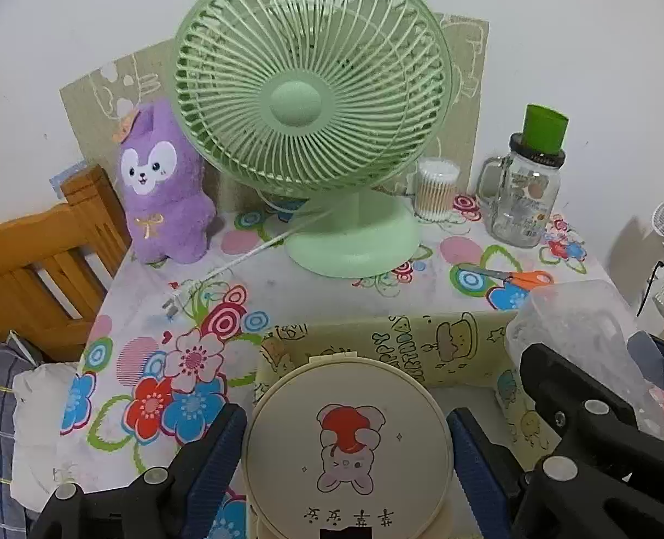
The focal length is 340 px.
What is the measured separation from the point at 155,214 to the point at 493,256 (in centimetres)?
42.3

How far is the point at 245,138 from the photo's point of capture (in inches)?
9.22

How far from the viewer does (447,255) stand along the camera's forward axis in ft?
1.295

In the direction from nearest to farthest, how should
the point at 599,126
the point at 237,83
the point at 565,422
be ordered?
1. the point at 565,422
2. the point at 237,83
3. the point at 599,126

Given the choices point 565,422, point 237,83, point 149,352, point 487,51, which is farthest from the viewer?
point 487,51

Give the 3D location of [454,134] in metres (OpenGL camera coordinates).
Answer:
(0.175, 0.203, -0.444)

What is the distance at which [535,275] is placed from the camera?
14.24 inches

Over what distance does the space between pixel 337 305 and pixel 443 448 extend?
258 millimetres

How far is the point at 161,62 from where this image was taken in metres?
0.336

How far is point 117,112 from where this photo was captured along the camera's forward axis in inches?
14.53

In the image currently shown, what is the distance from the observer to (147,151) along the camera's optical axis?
1.167 feet

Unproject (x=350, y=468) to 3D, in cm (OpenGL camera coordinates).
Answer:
(0.6, -6.3, -9.4)

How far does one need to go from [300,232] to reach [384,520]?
35.8cm

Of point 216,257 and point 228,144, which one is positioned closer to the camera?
point 228,144

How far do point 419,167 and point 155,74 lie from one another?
375 mm

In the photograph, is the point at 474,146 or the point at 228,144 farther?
the point at 474,146

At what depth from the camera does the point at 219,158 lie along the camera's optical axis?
0.273 meters

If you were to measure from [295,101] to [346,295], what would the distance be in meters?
0.213

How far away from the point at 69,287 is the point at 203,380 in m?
0.475

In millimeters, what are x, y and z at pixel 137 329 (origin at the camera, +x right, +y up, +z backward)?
(-233, -63, -349)

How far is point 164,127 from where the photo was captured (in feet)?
1.168

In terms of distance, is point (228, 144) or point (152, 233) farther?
point (152, 233)

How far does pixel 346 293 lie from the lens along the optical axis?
0.362 m
